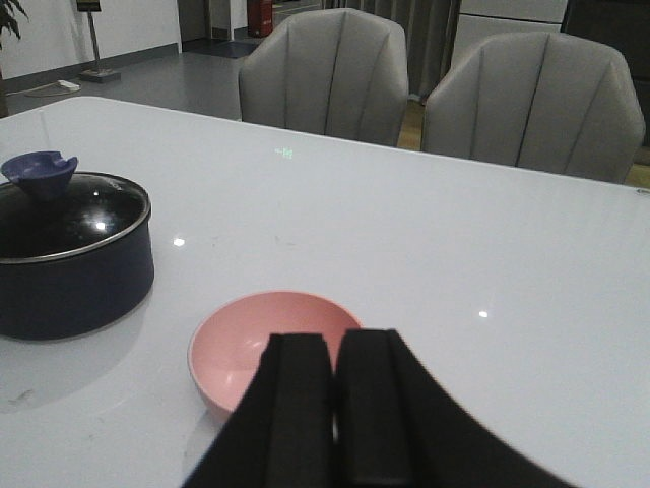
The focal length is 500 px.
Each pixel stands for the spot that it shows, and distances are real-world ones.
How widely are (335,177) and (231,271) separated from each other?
0.977ft

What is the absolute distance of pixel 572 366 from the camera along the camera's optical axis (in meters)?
0.45

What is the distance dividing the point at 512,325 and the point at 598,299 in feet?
0.39

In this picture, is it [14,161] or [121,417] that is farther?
[14,161]

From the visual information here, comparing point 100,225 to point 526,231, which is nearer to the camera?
point 100,225

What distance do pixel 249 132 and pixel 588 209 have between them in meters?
0.59

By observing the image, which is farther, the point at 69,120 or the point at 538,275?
the point at 69,120

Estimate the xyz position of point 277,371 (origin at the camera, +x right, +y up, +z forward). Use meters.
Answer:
(-0.009, -0.028, 0.099)

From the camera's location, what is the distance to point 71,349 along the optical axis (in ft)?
1.44

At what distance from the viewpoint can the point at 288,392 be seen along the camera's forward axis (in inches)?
3.64

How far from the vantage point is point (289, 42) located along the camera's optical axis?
137.4 cm

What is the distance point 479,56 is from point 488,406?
3.295 feet

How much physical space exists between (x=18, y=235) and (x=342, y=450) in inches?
16.79

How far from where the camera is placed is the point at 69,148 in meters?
0.84

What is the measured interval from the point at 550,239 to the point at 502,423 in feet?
1.07

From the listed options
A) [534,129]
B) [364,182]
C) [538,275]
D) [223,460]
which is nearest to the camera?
[223,460]

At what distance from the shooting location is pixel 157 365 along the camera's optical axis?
0.43 metres

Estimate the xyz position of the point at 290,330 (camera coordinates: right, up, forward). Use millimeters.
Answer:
(-27, -85, 431)

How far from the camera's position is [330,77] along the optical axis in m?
1.40

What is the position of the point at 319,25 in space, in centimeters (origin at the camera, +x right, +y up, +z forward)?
(-0.8, 56.0, 136.6)

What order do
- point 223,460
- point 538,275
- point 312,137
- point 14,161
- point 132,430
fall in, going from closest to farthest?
1. point 223,460
2. point 132,430
3. point 14,161
4. point 538,275
5. point 312,137

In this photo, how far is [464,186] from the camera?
0.78m

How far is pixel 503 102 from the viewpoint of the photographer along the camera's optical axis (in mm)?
1217
